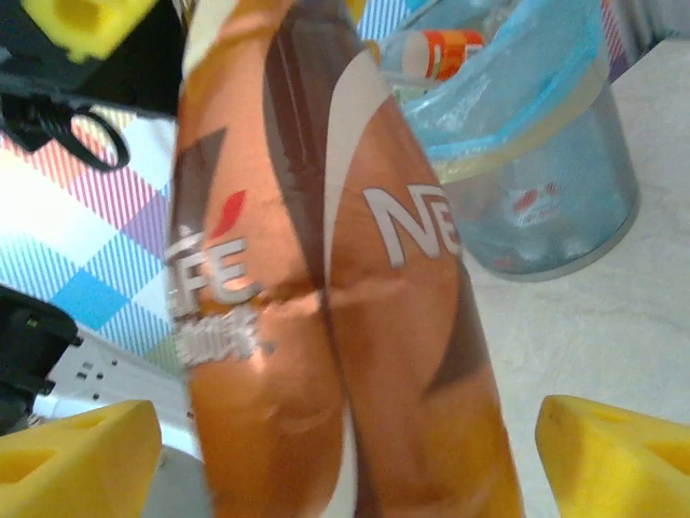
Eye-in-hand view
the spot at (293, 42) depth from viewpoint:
71mm
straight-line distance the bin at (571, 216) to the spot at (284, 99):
447mm
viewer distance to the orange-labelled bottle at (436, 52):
457mm
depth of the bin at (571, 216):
437mm
